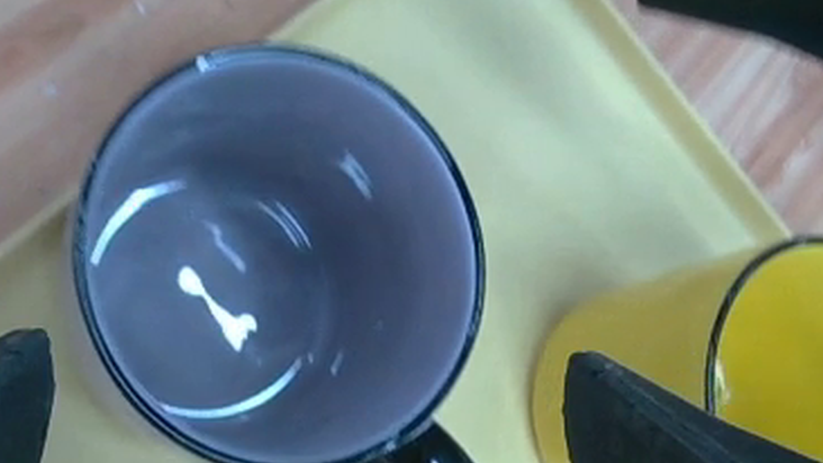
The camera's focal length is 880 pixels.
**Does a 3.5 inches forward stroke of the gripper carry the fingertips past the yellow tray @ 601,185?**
no

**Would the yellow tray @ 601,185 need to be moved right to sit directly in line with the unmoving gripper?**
no

